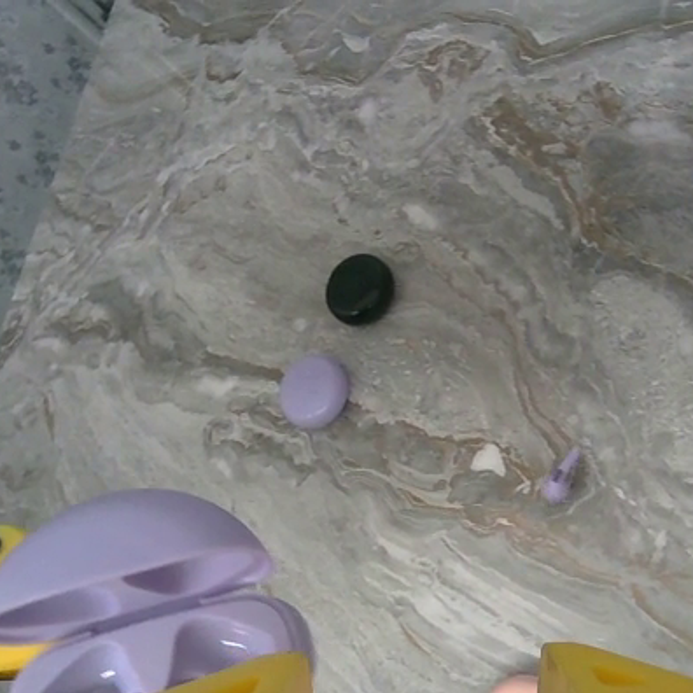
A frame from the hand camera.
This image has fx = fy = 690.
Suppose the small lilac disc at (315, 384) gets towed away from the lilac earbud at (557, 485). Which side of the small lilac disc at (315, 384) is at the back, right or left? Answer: right
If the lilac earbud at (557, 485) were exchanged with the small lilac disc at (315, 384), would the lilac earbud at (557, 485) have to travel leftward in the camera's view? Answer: yes
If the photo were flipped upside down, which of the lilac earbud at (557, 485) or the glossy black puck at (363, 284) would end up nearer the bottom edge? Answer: the glossy black puck
